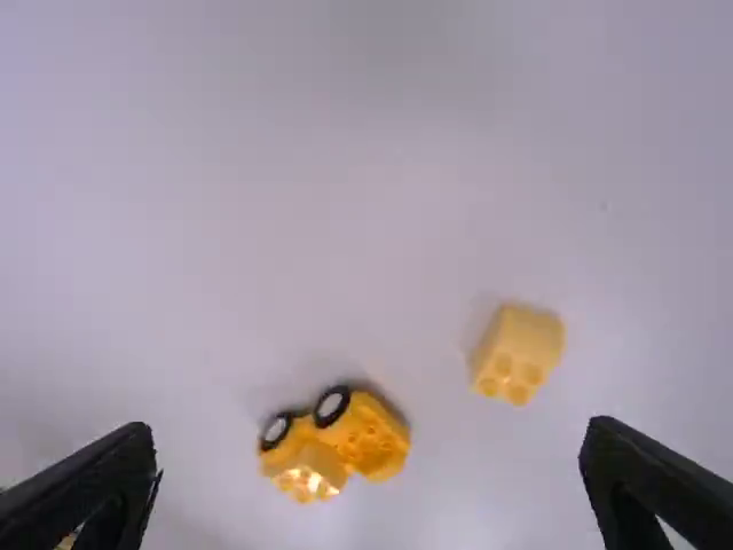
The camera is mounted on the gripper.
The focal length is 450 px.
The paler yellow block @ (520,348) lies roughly 147 millimeters from the fingertips.
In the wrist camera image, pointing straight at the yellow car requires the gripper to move down.
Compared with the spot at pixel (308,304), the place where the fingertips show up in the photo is lower.
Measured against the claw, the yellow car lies left.
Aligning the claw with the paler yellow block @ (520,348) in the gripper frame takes 74 millimeters to the right and 54 millimeters down.
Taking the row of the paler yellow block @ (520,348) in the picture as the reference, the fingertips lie below it.
